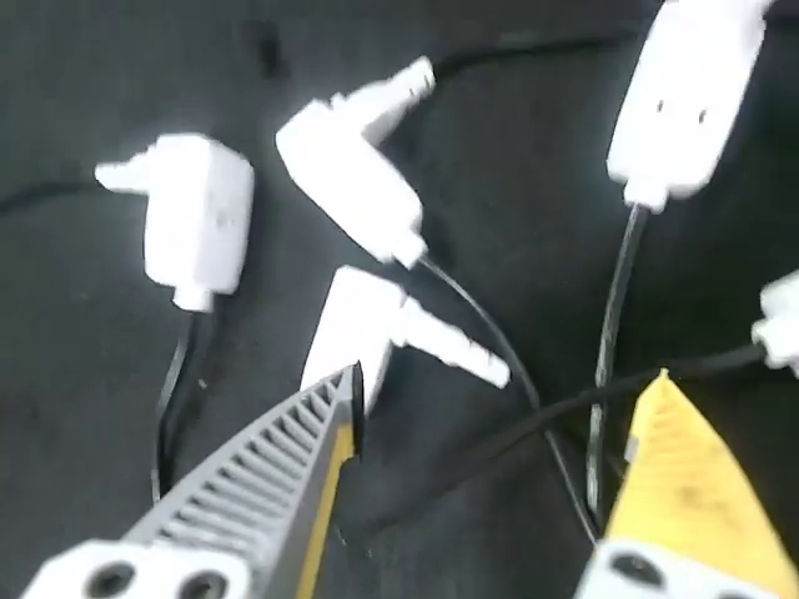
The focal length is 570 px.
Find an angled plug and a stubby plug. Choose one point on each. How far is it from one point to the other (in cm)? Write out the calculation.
Angled plug: pixel (351, 181), depth ≈ 17.6 cm
Stubby plug: pixel (194, 219), depth ≈ 18.5 cm
Offset in the image plane ≈ 5.3 cm
Depth offset = 18.5 - 17.6 = 0.9 cm
Distance = √(offset in the image plane² + depth offset²) = √(5.3² + 0.9²) = 5.4 cm
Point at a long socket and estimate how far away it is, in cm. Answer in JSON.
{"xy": [686, 94], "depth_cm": 16.2}
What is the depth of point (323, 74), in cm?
20.8
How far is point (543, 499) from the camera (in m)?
0.180
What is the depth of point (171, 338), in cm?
21.3
